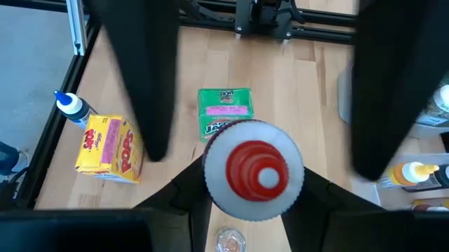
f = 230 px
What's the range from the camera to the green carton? About 0.298 m from the camera.
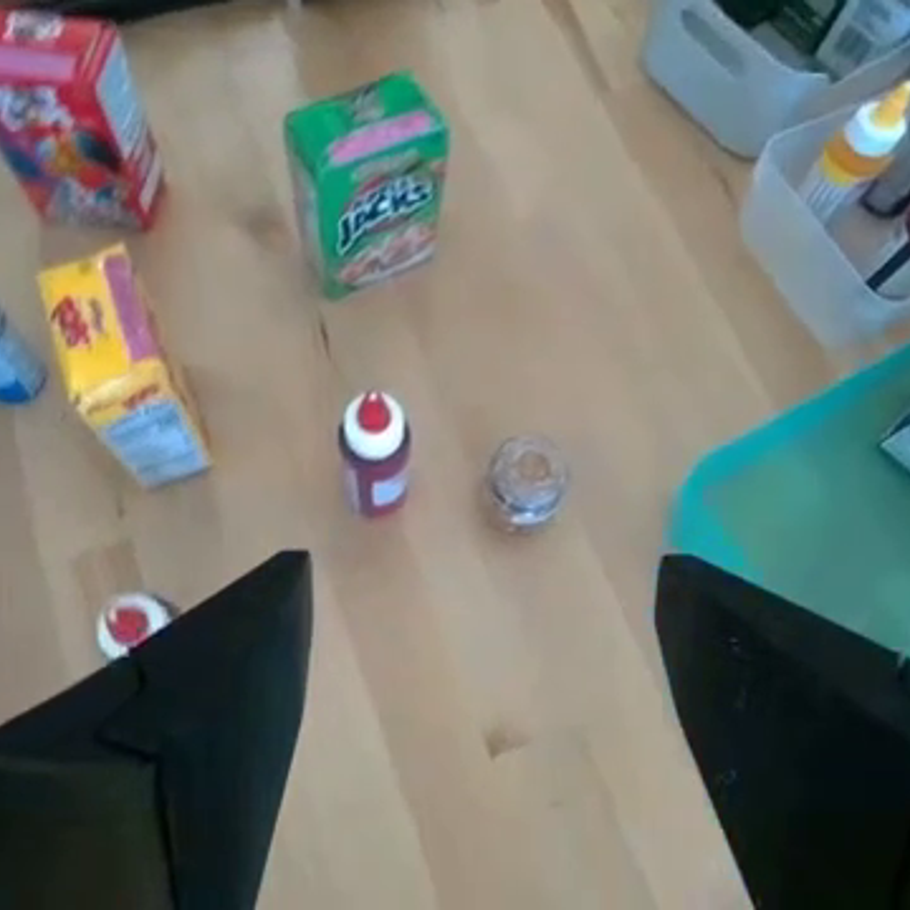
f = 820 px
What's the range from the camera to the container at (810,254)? About 0.476 m from the camera.
